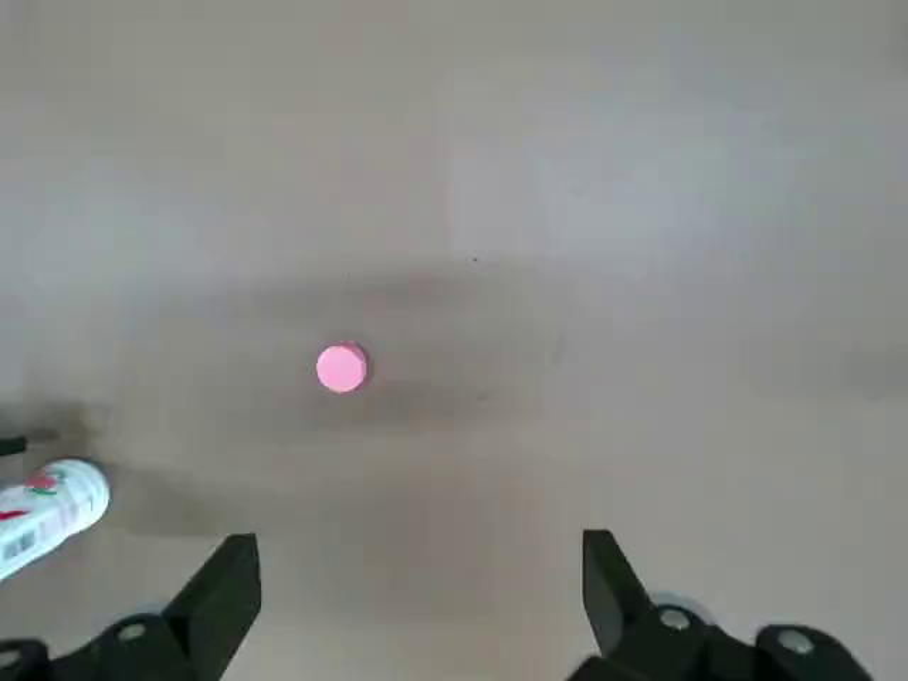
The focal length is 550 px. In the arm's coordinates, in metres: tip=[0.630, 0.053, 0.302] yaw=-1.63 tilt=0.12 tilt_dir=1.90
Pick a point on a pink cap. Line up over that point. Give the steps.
Pink cap: pixel (342, 368)
Going straight down, the gripper lands at: (488, 351)
Error right in the picture ≈ -0.117 m
Error up in the picture ≈ -0.013 m
Picture right, in the arm's axes = (cos(yaw), sin(yaw)) = (cos(-1.63), sin(-1.63)) = (-0.059, -0.998)
Picture up, in the arm's axes = (-sin(yaw), cos(yaw)) = (0.998, -0.059)
Move = error right × picture right + error up × picture up = -0.117 × (-0.059, -0.998) + (-0.013) × (0.998, -0.059) = (-0.006, 0.118) m
New position = tip + move = (0.630, 0.053) + (-0.006, 0.118) = (0.624, 0.171) m
Length of the move = √((-0.006)² + 0.118²) = 0.118 m
Lined up already (within 0.02 m)? 0.118 ≥ 0.02, so no
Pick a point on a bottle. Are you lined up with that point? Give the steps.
Bottle: pixel (64, 497)
Going straight down, the gripper lands at: (488, 351)
Error right in the picture ≈ -0.353 m
Error up in the picture ≈ -0.120 m
Picture right, in the arm's axes = (cos(yaw), sin(yaw)) = (cos(-1.63), sin(-1.63)) = (-0.059, -0.998)
Picture up, in the arm's axes = (-sin(yaw), cos(yaw)) = (0.998, -0.059)
Move = error right × picture right + error up × picture up = -0.353 × (-0.059, -0.998) + (-0.120) × (0.998, -0.059) = (-0.099, 0.359) m
New position = tip + move = (0.630, 0.053) + (-0.099, 0.359) = (0.531, 0.412) m
Length of the move = √((-0.099)² + 0.359²) = 0.372 m
Lined up (within 0.02 m)? 0.372 ≥ 0.02, so no
